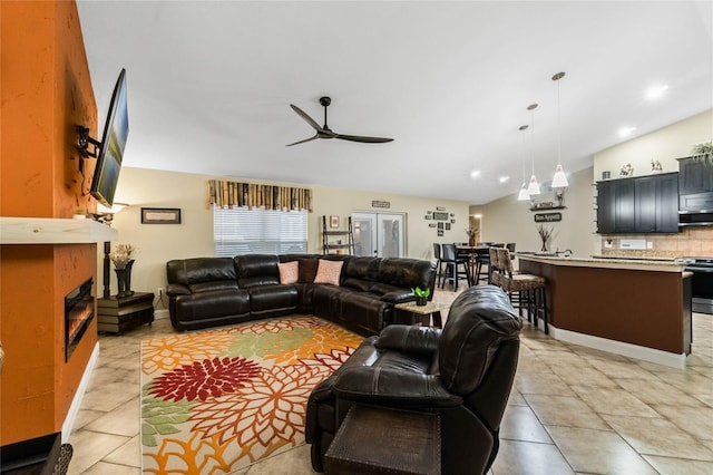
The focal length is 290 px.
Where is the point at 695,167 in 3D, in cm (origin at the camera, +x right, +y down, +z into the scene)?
(552, -113, 466)

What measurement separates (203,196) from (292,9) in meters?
3.74

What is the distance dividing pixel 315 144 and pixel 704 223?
6.37 meters

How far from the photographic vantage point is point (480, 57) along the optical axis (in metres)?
2.92

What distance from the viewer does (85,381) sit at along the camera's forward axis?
7.83 feet

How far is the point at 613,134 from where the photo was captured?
5.31m

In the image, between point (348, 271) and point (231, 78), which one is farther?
point (348, 271)

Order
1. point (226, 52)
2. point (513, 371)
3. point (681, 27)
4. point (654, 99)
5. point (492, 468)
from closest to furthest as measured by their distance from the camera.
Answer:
point (513, 371)
point (492, 468)
point (226, 52)
point (681, 27)
point (654, 99)

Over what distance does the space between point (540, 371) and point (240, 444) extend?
257 centimetres

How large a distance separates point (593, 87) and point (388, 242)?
194 inches

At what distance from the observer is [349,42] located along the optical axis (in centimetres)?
255

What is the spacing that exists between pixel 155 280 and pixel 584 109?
7.20 metres

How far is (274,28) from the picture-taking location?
2.33 metres

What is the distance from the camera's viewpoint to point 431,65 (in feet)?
9.71

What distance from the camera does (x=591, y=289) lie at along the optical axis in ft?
10.5

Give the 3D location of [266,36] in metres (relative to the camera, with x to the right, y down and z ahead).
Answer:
(-0.75, -1.67, 2.39)

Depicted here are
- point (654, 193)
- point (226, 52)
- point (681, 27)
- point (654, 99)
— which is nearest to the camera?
point (226, 52)

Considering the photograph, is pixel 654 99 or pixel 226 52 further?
pixel 654 99

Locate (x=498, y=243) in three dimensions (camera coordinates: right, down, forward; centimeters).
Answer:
(443, 19, 895)

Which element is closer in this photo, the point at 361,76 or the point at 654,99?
the point at 361,76

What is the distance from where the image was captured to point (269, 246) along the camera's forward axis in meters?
5.70

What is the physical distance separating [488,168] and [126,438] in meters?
6.95

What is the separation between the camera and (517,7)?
2.40 metres
